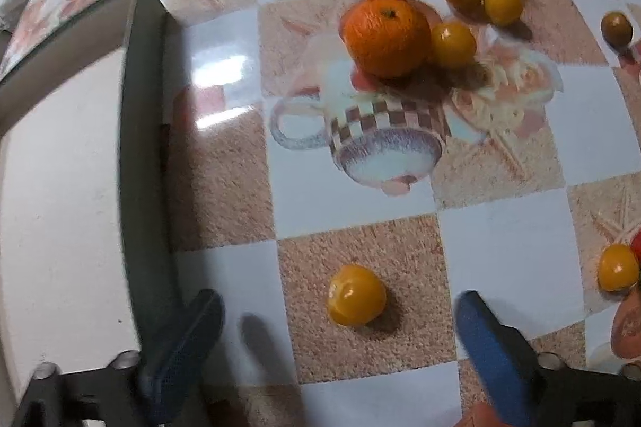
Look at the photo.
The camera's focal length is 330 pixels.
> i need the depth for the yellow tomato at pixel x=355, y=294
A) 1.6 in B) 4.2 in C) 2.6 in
B
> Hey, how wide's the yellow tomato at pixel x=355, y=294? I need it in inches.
0.8 in
